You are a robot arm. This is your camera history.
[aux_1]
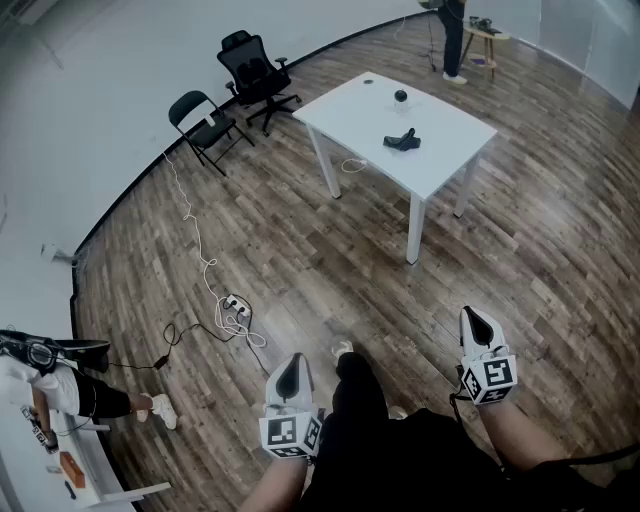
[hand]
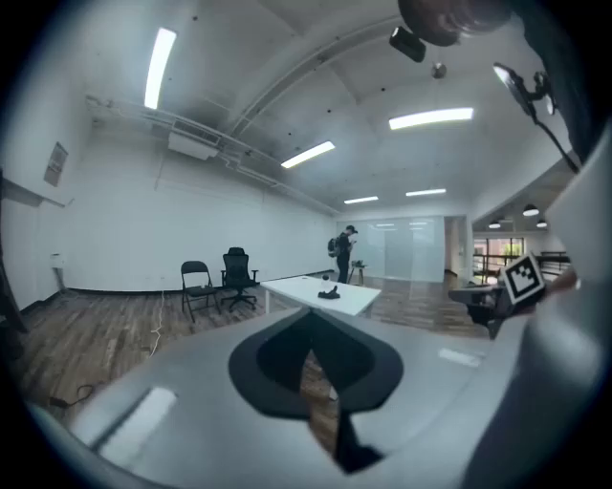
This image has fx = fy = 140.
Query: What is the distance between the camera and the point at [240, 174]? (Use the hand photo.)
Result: 3.12 metres
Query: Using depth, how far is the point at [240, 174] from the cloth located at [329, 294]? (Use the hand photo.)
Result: 3.42 metres
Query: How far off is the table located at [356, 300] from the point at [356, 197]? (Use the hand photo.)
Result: 5.41 metres
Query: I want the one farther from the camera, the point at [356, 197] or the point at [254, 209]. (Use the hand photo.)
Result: the point at [356, 197]
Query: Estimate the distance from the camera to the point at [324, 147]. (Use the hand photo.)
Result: 2.09 metres
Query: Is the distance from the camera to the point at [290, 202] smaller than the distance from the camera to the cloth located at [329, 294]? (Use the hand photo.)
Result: no
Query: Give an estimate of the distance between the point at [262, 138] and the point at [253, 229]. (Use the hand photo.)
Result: 2.18 metres
